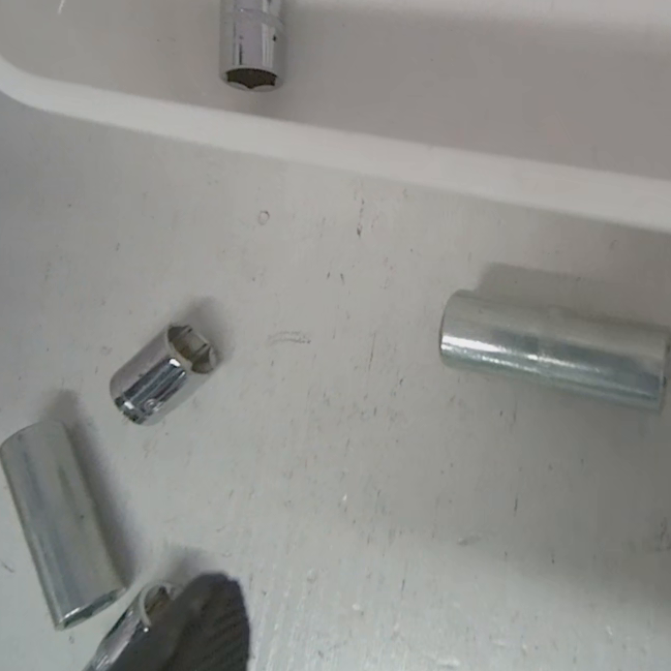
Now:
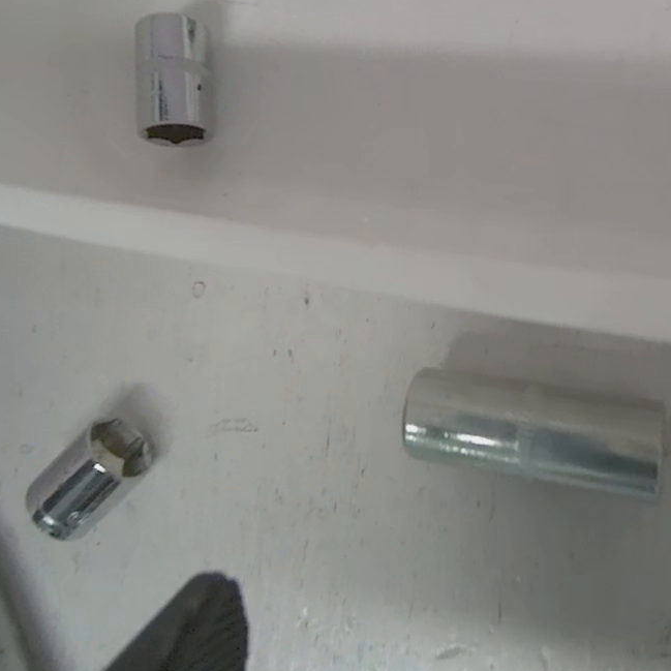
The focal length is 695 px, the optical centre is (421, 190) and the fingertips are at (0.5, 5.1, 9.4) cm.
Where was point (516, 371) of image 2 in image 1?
[540, 298]
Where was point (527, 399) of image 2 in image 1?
[549, 318]
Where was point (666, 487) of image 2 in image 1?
[669, 404]
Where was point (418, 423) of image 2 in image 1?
[452, 335]
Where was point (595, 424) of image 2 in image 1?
[608, 340]
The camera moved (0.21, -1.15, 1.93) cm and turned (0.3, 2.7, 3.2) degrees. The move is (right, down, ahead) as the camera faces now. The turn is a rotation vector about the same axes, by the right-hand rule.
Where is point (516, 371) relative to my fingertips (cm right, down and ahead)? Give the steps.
Same point in image 1: (540, 298)
Lens distortion: small
With the camera's turn undone = (540, 298) rotated by (-0.3, -2.7, -3.2) degrees = (513, 295)
Shift in y = 295 − 371 = -76 px
Pixels from centre = 295 − 190 = 105 px
Depth = (focal length × move down − pixels from centre × move ahead) ÷ shift = (695 × (-1.15) − 105 × 1.93) ÷ (-76) = (-799.25 − 202.65) ÷ (-76) = -1001.9 ÷ (-76) = 13.2 cm
Right of the camera ≈ 1.8 cm
Down from the camera ≈ 3.2 cm
From the fingertips = (right, down, depth) − fingertips = (1.8, 3.2, 13.2) − (0.5, 5.1, 9.4) = (1.3, -1.9, 3.8) cm
If I closed now, would that point be between the fingertips? no
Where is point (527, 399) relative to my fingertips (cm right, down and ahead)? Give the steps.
Same point in image 1: (549, 318)
Lens distortion: small
With the camera's turn undone = (549, 318) rotated by (-0.3, -2.7, -3.2) degrees = (523, 314)
Shift in y = 314 − 399 = -85 px
Pixels from centre = 314 − 190 = 124 px
Depth = (focal length × move down − pixels from centre × move ahead) ÷ shift = (695 × (-1.15) − 124 × 1.93) ÷ (-85) = (-799.25 − 239.32) ÷ (-85) = -1038.57 ÷ (-85) = 12.2 cm
Right of the camera ≈ 1.9 cm
Down from the camera ≈ 3.4 cm
From the fingertips = (right, down, depth) − fingertips = (1.9, 3.4, 12.2) − (0.5, 5.1, 9.4) = (1.4, -1.7, 2.8) cm
If I closed now, would that point be between the fingertips? no
